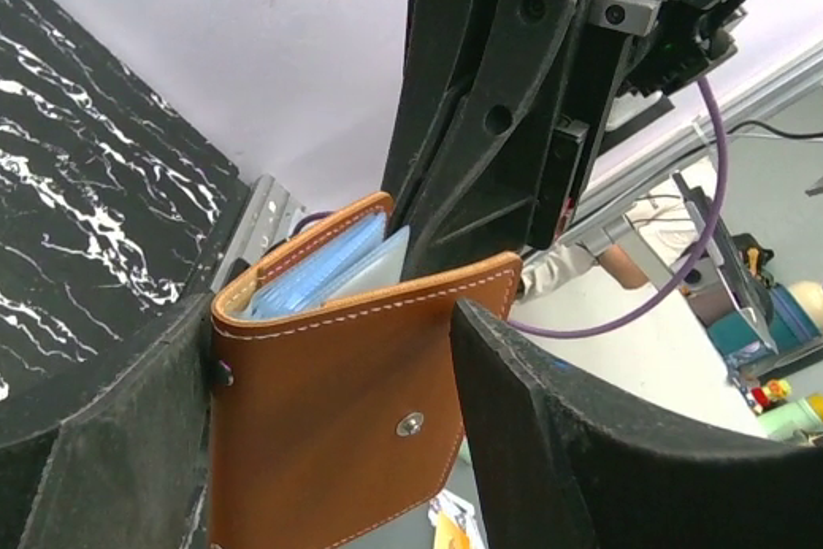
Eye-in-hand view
What lateral offset separates the card holder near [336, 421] from the gripper's fingertips? Tell me briefly.
Best guess: 0.1cm to the right.
Work out how far the card holder is from the camera's viewpoint. Tell me briefly.
Roughly 14.8cm.
